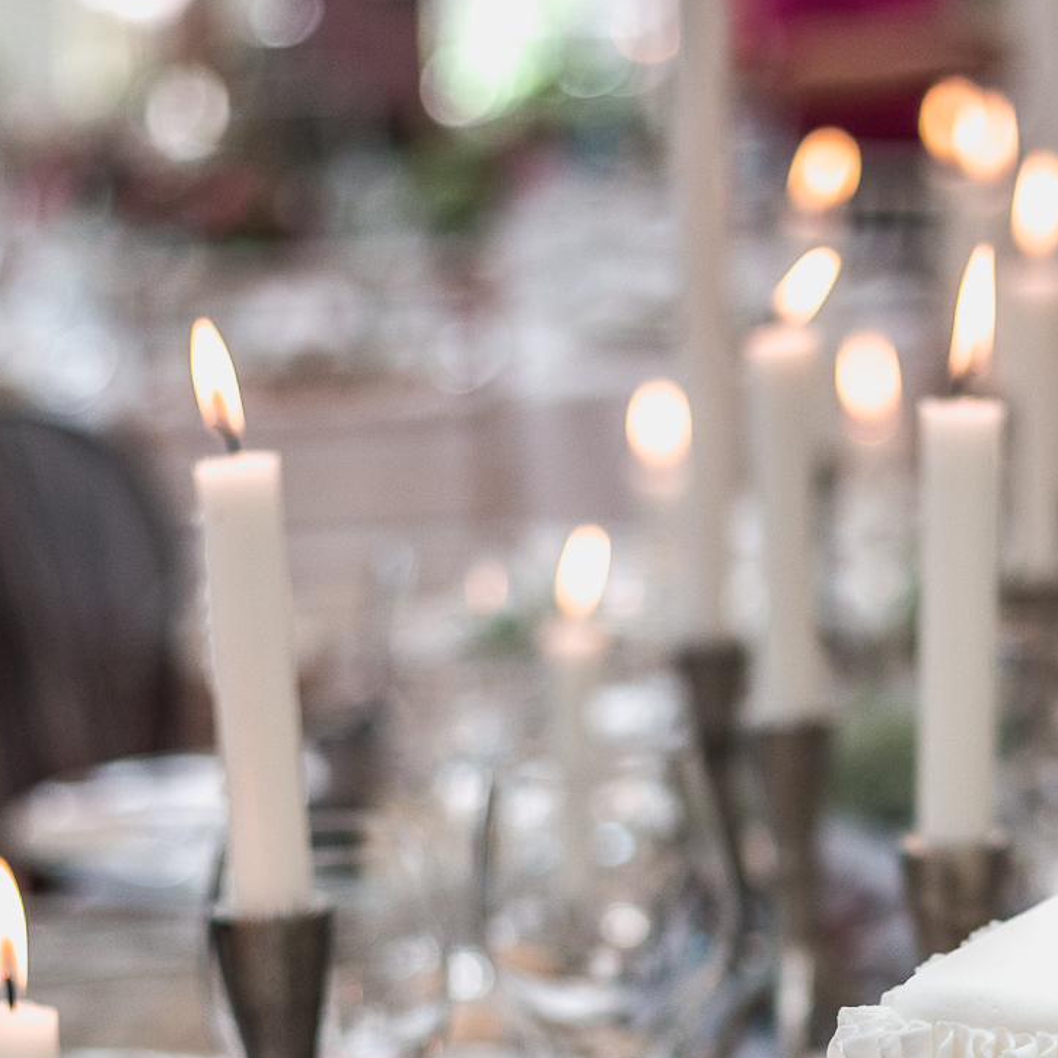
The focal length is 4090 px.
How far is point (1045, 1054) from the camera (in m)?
0.985
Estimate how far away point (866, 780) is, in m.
1.651
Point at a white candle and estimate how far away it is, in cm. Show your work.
Location: (958, 580)
Edge pixels: (952, 838), (981, 251)
Apparent size = sqrt((981 - 952)^2 + (838 - 251)^2) = 588 px
True size: about 17.2 cm
Depth = focal length * true size / apparent size = 4090 * 17.2 / 588 = 119.6 cm
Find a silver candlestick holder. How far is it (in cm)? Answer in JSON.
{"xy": [945, 924], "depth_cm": 119.1}
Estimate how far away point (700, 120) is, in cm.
148.7
